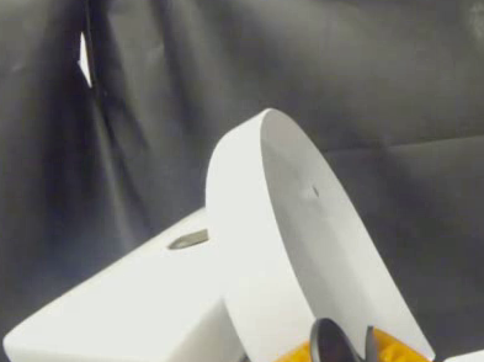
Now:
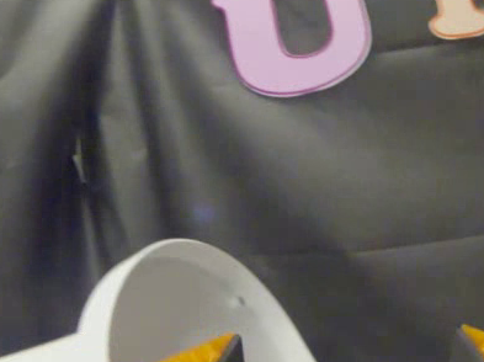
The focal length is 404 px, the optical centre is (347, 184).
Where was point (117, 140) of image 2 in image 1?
[131, 38]
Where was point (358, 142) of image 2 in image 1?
[394, 38]
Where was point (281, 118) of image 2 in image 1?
[309, 12]
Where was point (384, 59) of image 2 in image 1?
out of view
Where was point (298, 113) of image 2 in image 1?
[328, 8]
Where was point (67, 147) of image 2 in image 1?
[73, 50]
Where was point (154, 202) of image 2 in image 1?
[173, 99]
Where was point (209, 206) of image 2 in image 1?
[232, 101]
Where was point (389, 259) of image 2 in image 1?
[424, 154]
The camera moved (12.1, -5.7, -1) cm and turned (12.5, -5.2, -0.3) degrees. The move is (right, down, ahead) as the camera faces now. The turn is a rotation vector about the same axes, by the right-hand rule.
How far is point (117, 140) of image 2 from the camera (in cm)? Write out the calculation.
Match in image 1: (131, 38)
Lens distortion: too large to triangulate
Depth by eye: about 69.9 cm
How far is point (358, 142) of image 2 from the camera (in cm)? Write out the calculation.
Match in image 1: (394, 38)
Lens distortion: too large to triangulate
Depth by eye: about 68.4 cm
